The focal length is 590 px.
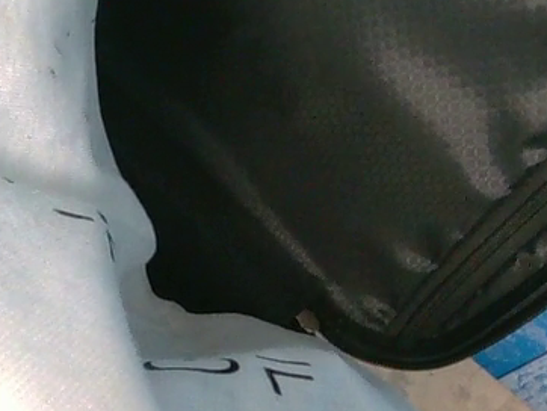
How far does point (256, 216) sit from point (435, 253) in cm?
9.0

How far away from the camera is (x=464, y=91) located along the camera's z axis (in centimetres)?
26.2

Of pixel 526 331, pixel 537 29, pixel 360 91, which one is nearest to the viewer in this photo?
pixel 537 29

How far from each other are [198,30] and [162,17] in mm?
21

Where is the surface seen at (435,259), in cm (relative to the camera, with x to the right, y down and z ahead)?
(7.8, 2.6, 28.5)

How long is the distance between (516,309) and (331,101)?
0.414ft

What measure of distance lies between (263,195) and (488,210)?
10.8 cm

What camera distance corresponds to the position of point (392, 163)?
281 mm

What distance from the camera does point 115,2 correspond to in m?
0.310

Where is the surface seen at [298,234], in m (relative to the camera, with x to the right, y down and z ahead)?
(0.013, 0.015, 0.303)

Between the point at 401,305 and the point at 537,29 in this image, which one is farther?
the point at 401,305

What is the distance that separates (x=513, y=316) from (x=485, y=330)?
0.046ft

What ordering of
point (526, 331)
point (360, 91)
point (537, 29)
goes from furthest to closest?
point (526, 331)
point (360, 91)
point (537, 29)

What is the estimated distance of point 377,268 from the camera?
295 mm

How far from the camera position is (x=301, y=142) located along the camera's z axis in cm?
29.3

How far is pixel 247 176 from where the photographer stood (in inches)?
11.98

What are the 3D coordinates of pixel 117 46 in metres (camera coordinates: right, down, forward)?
(-0.081, -0.082, 0.314)

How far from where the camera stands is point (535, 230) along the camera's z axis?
26.4 centimetres

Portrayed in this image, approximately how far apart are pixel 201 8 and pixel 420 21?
0.104 metres

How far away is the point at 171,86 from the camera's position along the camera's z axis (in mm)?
308

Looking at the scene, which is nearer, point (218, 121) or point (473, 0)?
point (473, 0)

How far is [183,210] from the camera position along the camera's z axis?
29.1cm

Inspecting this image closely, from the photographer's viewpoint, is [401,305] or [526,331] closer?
[401,305]
